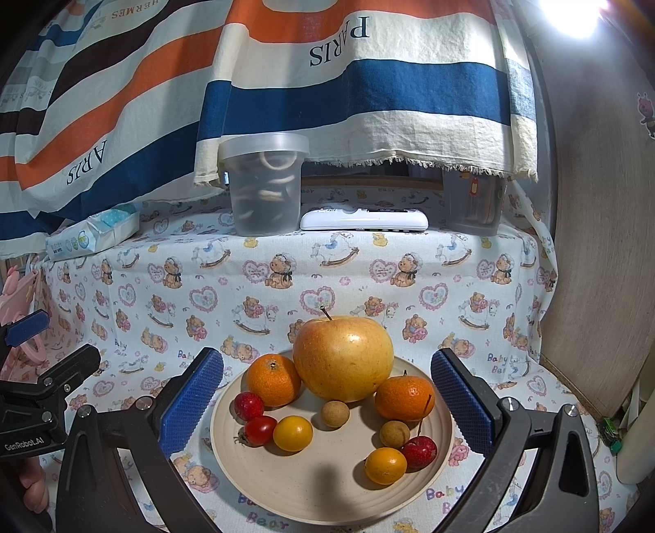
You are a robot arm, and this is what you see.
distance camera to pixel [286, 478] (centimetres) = 13.7
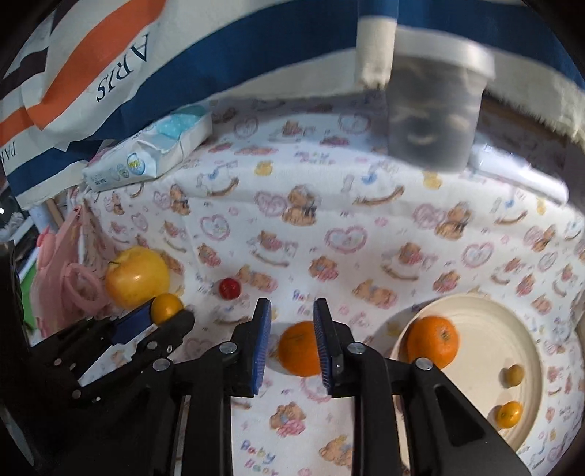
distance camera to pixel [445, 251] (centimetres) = 16.9
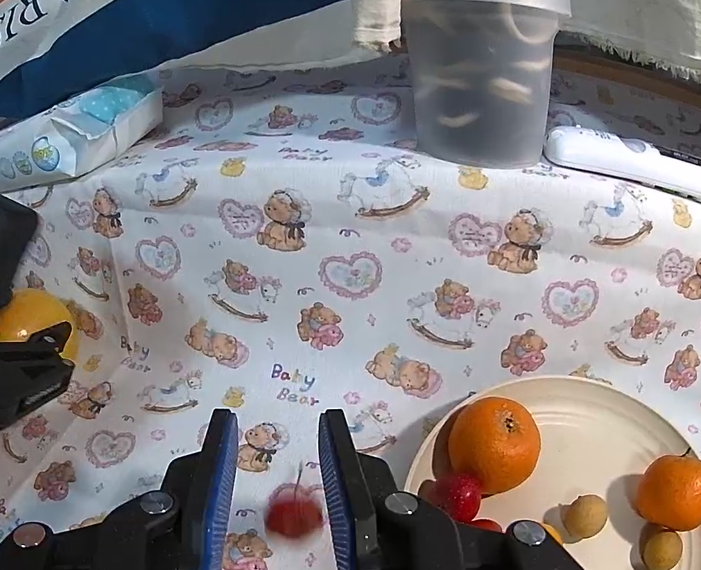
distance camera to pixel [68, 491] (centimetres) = 19.2
